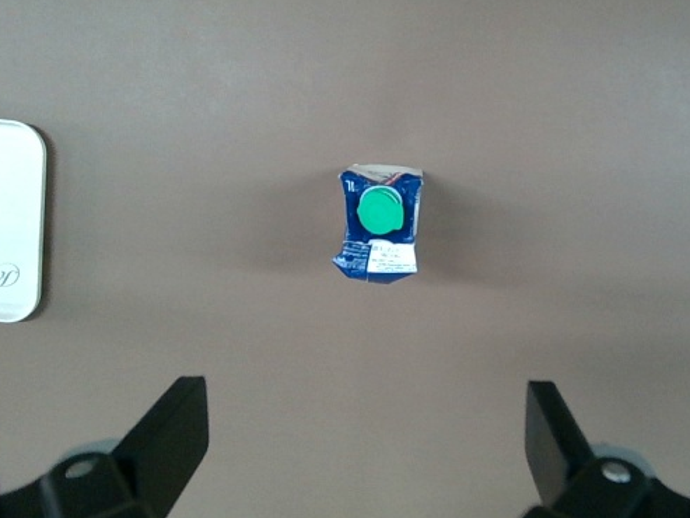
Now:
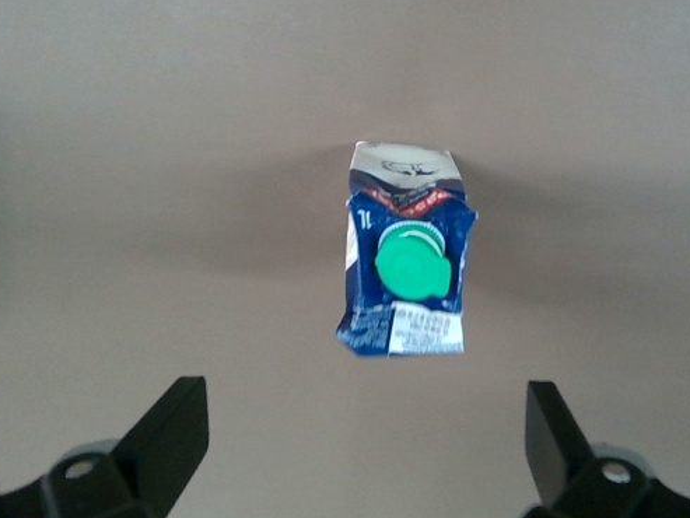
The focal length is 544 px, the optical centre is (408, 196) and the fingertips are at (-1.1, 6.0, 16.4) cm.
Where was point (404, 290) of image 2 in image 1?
[375, 228]
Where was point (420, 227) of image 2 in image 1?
[386, 189]
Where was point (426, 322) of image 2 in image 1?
[391, 252]
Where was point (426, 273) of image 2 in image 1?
[388, 215]
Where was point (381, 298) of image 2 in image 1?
[362, 238]
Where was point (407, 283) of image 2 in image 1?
[377, 222]
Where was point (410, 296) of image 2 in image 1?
[379, 232]
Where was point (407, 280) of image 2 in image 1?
[377, 220]
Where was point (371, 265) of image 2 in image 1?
[354, 214]
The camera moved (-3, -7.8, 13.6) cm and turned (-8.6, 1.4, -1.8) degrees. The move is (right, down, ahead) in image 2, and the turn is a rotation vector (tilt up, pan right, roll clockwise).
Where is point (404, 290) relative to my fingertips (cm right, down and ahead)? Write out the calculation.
Same point in image 1: (375, 228)
Lens distortion: small
With the camera's turn undone = (375, 228) rotated by (8.6, -1.4, 1.8) degrees = (362, 145)
Shift in y = 145 − 290 = -145 px
Pixels from centre = 145 − 196 = -51 px
Depth = (focal length × move down − pixels from centre × move ahead) ÷ shift = (544 × (-7.8) − (-51) × 13.6) ÷ (-145) = (-4243.2 − (-693.6)) ÷ (-145) = -3549.6 ÷ (-145) = 24.5 cm
Right of the camera = (x − centre x) × depth ÷ focal length = (404 − 408) × 24.5 ÷ 544 = -0.2 cm
Down from the camera = (y − centre y) × depth ÷ focal length = (290 − 196) × 24.5 ÷ 544 = 4.2 cm
Offset = (right, down, depth) − fingertips = (-0.2, 4.2, 24.5) − (-1.1, 6.0, 16.4) = (0.9, -1.8, 8.1) cm
Is that point where the fingertips would close? no
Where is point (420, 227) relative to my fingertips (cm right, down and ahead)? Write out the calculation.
Same point in image 1: (386, 189)
Lens distortion: small
With the camera's turn undone = (386, 189) rotated by (8.6, -1.4, 1.8) degrees = (374, 106)
Shift in y = 106 − 227 = -121 px
Pixels from centre = 106 − 196 = -90 px
Depth = (focal length × move down − pixels from centre × move ahead) ÷ shift = (544 × (-7.8) − (-90) × 13.6) ÷ (-121) = (-4243.2 − (-1224)) ÷ (-121) = -3019.2 ÷ (-121) = 25.0 cm
Right of the camera = (x − centre x) × depth ÷ focal length = (420 − 408) × 25.0 ÷ 544 = 0.6 cm
Down from the camera = (y − centre y) × depth ÷ focal length = (227 − 196) × 25.0 ÷ 544 = 1.4 cm
Offset = (right, down, depth) − fingertips = (0.6, 1.4, 25.0) − (-1.1, 6.0, 16.4) = (1.7, -4.6, 8.6) cm
Is that point where the fingertips would close? no
